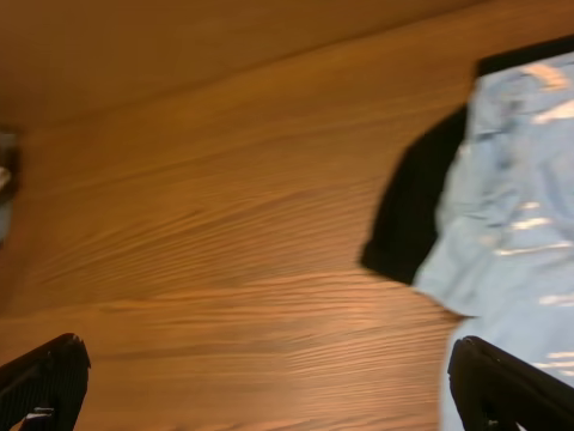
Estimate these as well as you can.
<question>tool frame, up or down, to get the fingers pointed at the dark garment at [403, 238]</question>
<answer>down</answer>
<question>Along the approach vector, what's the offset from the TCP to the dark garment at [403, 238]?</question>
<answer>34 centimeters</answer>
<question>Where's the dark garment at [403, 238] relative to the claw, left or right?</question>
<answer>right</answer>
